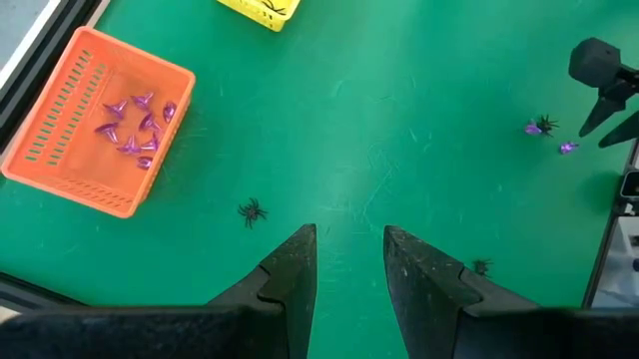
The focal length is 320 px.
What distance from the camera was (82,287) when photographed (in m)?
0.331

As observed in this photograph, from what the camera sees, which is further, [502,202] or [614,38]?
[614,38]

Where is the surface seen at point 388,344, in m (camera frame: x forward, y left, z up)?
(0.390, -0.081, -0.196)

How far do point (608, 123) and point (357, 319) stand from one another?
47.3 centimetres

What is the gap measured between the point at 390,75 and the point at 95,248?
15.63 inches

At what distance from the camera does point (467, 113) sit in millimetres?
437

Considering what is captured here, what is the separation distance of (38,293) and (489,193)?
0.525 meters

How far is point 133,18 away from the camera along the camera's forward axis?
0.362m

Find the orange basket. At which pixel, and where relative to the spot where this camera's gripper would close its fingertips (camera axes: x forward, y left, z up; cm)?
[95,120], offset (23.0, 25.1, 8.6)

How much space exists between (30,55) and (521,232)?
24.15 inches

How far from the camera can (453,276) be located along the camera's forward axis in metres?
0.069

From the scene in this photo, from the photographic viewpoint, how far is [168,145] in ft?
1.089

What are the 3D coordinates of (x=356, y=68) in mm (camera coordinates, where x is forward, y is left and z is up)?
(410, -44, 146)

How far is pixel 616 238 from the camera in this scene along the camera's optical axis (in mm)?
470

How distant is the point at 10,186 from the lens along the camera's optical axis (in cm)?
32.6

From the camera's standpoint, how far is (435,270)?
73 mm

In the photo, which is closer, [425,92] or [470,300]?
[470,300]

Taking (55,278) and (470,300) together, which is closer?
(470,300)
